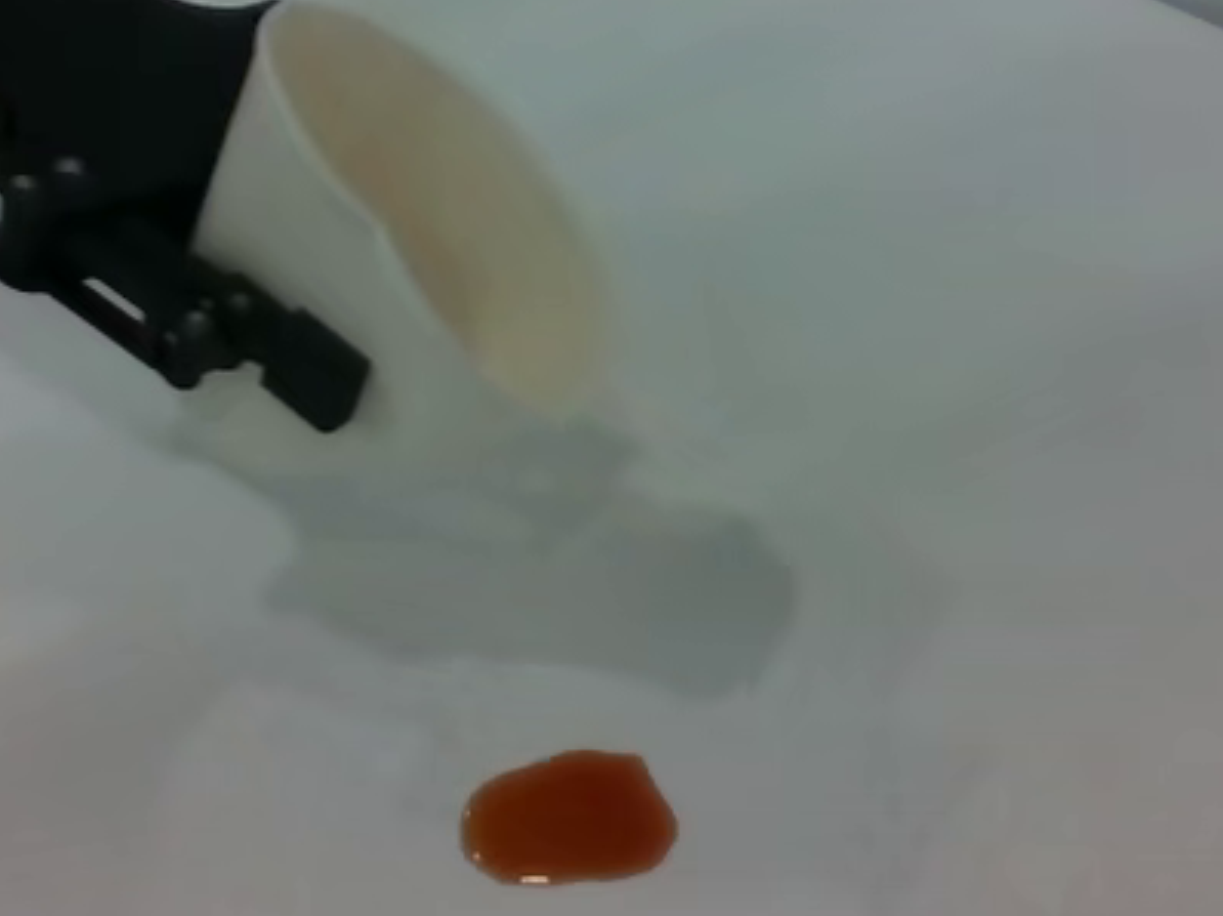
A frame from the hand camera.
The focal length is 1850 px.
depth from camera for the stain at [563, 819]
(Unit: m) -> 0.374
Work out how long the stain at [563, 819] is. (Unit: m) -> 0.043
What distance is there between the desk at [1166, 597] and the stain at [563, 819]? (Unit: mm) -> 137
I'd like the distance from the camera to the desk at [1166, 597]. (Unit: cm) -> 40.0
